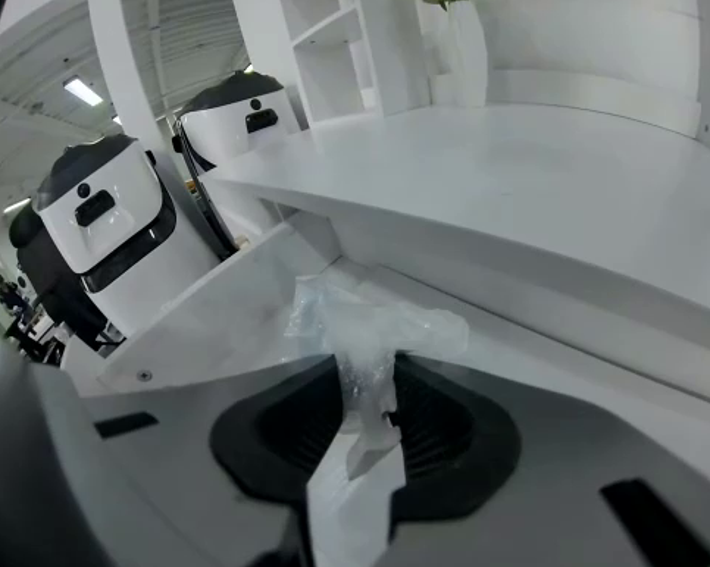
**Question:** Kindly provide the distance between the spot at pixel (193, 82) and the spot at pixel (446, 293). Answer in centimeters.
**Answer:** roughly 679.9cm

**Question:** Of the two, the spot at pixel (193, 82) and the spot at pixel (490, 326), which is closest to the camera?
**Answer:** the spot at pixel (490, 326)

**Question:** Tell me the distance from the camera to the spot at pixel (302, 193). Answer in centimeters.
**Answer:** roughly 13.9cm

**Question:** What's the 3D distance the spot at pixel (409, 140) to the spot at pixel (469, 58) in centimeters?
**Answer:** roughly 32.1cm

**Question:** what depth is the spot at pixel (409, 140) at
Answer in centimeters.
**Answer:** roughly 18.8cm

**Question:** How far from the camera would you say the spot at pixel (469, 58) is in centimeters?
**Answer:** roughly 25.3cm

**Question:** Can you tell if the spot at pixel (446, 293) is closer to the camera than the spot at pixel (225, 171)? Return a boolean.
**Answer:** true

